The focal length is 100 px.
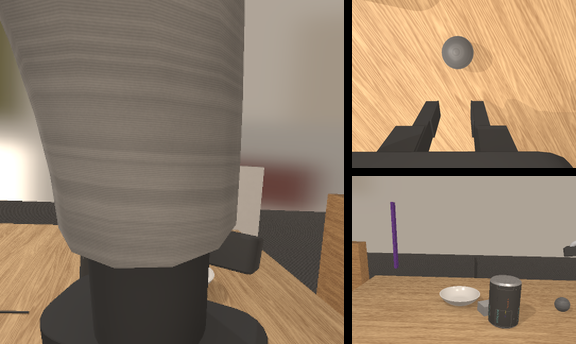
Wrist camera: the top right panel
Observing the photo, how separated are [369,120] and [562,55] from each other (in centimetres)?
32.3

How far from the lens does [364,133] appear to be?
0.19m

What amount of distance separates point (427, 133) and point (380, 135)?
0.17m

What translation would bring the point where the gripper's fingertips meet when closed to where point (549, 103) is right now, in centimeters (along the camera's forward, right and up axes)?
(5.0, 14.2, -0.4)

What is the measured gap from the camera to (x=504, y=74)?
153 mm

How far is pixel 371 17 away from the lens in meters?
0.14

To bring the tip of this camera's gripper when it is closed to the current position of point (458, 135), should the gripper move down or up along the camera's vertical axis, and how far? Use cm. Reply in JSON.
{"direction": "down", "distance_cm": 6.3}

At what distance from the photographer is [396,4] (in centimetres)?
13.9

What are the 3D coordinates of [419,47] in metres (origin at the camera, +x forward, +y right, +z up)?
(0.150, -0.064, 0.053)

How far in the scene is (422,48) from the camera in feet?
0.49

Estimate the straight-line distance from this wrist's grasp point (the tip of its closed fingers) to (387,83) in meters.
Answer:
0.13

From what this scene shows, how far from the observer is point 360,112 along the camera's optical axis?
178 millimetres

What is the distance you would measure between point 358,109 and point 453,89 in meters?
0.17

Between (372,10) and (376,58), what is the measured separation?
2.54 inches

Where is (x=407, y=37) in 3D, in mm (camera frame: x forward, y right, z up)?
(147, -81, 67)

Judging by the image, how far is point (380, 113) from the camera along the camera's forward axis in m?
0.18

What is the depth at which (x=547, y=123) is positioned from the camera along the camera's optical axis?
0.552 feet

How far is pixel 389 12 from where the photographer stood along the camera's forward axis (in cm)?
14.1

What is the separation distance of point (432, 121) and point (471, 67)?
95 mm

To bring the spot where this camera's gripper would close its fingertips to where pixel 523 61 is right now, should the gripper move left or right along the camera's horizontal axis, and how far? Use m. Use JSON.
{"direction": "right", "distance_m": 0.095}

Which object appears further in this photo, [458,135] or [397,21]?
[458,135]

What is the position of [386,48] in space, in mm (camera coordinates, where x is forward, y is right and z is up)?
(152, -114, 53)

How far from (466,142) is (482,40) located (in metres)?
0.17

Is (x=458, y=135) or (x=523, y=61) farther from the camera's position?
(x=458, y=135)
